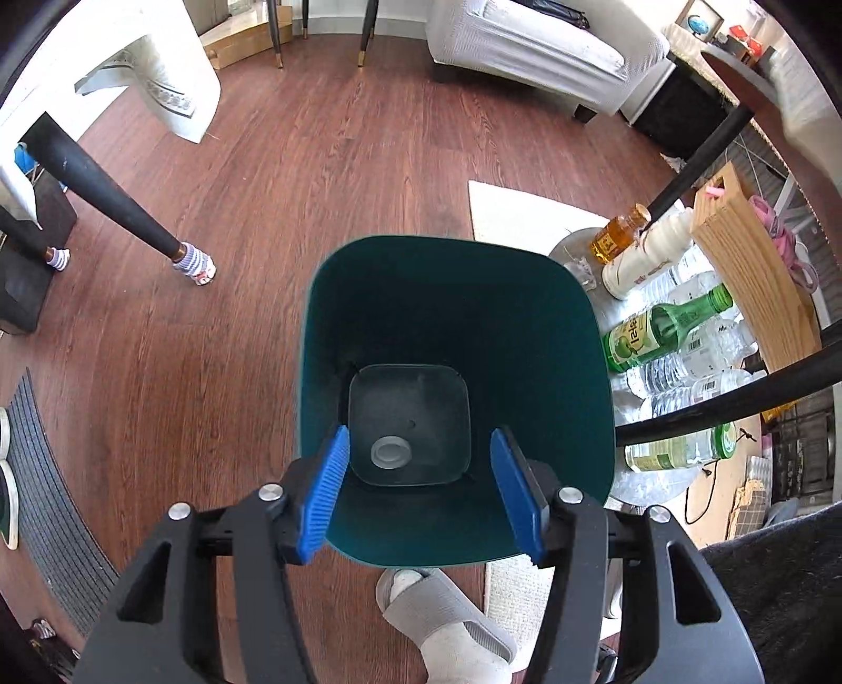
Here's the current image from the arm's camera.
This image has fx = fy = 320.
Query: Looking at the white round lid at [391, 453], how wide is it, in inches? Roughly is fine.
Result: 2 in wide.
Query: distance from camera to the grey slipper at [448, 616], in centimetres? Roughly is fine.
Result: Around 32 cm.
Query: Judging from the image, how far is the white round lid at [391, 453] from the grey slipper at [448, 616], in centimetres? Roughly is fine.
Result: ~25 cm
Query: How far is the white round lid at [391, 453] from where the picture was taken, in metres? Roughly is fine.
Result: The camera is 0.44 m from the white round lid at [391, 453].
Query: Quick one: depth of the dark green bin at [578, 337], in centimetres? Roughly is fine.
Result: It's 25 cm away.
